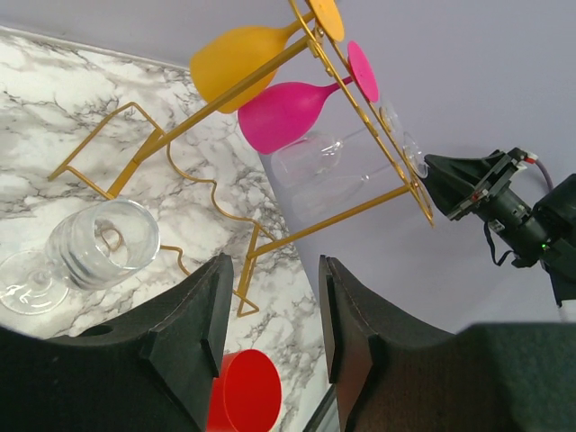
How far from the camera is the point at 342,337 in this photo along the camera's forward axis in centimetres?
9.9

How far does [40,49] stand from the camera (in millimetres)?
455

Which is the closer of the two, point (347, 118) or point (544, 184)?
point (544, 184)

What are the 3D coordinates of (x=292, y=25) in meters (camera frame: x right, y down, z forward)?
(0.001, -0.210, 0.378)

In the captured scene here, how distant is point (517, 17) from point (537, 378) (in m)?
0.71

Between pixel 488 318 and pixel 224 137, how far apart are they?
624 millimetres

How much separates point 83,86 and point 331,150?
36.0 centimetres

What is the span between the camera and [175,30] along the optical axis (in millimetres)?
578

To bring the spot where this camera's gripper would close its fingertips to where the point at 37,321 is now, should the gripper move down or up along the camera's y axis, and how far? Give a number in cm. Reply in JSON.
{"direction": "down", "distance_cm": 8.6}

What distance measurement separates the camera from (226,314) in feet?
0.47

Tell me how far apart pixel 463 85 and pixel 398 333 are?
0.66m

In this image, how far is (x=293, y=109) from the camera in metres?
0.44

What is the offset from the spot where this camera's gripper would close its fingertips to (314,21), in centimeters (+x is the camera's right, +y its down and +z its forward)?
(3.1, -22.2, 20.9)

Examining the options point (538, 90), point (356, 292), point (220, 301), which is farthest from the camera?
point (538, 90)

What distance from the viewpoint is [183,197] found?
576 millimetres

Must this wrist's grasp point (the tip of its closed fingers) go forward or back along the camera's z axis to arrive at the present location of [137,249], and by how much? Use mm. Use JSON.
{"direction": "forward", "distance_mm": 135}

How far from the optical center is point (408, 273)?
72.4cm

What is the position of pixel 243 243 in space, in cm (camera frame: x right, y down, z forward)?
(-8.9, 4.3, 66.2)

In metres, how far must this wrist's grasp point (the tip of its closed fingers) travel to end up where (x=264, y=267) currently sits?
0.55

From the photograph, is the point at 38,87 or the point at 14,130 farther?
the point at 38,87

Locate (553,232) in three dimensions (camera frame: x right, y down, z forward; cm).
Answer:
(35.7, 1.7, 47.4)

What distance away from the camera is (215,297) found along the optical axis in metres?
0.12

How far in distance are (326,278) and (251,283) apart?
53.3cm

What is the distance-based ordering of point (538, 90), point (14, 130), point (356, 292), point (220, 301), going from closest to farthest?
point (356, 292), point (220, 301), point (14, 130), point (538, 90)

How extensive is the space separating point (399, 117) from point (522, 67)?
20.6 cm

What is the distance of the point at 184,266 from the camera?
1.751ft
